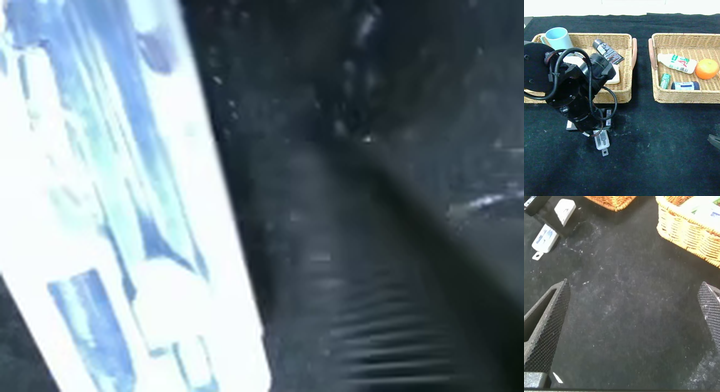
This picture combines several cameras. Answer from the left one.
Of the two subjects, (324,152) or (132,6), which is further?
(324,152)

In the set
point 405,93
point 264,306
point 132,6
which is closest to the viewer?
point 132,6

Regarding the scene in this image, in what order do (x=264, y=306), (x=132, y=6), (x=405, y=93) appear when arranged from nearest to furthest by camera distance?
(x=132, y=6) < (x=405, y=93) < (x=264, y=306)

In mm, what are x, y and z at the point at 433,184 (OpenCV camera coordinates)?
(27, -2, 148)

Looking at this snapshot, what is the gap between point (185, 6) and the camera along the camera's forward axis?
11.2cm

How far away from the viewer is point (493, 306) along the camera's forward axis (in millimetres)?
94

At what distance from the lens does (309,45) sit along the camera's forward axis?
12.3 centimetres

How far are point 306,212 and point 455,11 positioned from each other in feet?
0.129

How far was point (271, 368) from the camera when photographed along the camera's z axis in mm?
167

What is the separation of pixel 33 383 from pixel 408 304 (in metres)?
0.082

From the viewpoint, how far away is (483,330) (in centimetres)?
9.1

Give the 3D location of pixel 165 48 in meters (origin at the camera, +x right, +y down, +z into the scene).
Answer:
(-0.013, -0.019, 0.104)

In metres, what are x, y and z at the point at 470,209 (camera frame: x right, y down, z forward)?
(0.035, 0.002, 0.155)

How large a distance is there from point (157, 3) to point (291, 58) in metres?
0.029

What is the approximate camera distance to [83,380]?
136 millimetres

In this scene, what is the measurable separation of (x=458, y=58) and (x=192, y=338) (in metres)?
0.061

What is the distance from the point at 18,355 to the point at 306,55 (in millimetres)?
74

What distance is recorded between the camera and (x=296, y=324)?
0.527 ft

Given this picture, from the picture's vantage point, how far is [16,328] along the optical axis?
139 mm

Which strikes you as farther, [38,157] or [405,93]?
[405,93]

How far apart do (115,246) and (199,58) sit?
31 mm

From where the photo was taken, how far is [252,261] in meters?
0.147
